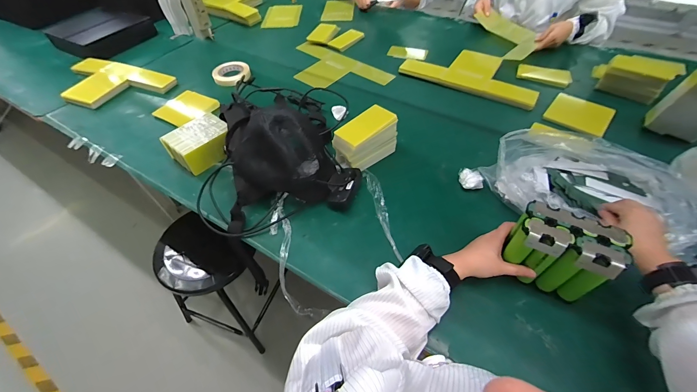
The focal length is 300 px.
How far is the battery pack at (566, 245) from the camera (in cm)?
48.8
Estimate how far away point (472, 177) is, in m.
0.668
